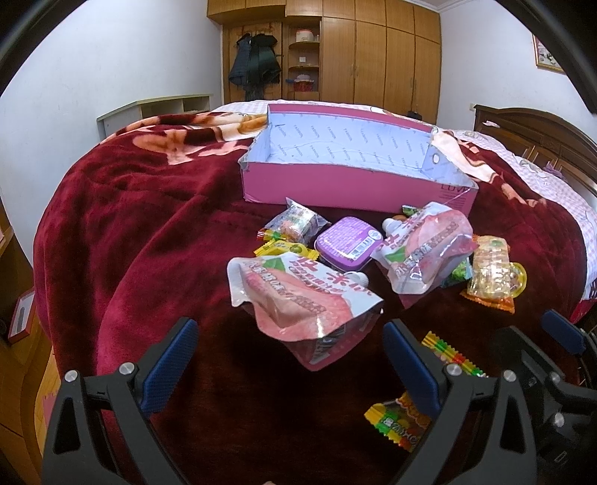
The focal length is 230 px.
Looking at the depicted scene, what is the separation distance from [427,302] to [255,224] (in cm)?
16.8

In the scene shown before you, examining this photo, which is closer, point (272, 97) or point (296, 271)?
point (296, 271)

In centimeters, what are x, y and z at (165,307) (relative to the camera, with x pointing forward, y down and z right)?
(13.6, 3.5, -8.3)

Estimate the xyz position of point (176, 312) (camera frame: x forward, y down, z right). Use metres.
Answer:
(0.135, 0.037, -0.074)

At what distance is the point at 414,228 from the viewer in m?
0.14

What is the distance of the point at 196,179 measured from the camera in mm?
250

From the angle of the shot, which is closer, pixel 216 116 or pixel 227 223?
pixel 227 223

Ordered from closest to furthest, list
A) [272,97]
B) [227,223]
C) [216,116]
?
1. [227,223]
2. [216,116]
3. [272,97]

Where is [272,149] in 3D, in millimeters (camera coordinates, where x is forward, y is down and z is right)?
(353, -177, -27)

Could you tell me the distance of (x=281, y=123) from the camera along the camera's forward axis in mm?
320

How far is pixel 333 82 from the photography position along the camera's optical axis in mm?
2171

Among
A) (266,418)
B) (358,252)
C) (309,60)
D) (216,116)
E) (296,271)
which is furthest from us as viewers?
(309,60)

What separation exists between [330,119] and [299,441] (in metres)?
0.38

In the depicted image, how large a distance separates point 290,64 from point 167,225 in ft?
11.40

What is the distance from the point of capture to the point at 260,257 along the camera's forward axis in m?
0.13

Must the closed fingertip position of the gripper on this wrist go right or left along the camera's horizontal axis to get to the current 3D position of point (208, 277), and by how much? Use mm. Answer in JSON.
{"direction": "left", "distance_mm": 60}

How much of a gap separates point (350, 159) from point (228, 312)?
0.32 m

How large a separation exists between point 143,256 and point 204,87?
307.8 cm

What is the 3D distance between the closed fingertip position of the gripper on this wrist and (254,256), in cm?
7.3

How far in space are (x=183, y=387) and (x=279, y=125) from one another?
14.15 inches

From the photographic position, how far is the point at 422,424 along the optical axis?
0.07m

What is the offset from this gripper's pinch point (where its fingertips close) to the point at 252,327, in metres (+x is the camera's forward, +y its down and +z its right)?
(0.002, 0.009, -0.022)

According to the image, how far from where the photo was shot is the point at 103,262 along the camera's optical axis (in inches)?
6.99

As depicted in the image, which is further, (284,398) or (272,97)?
(272,97)

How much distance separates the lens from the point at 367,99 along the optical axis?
2.24 metres

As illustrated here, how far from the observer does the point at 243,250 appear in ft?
0.63

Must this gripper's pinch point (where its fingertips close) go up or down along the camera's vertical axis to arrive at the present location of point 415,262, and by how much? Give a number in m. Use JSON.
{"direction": "up", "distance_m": 0.031}
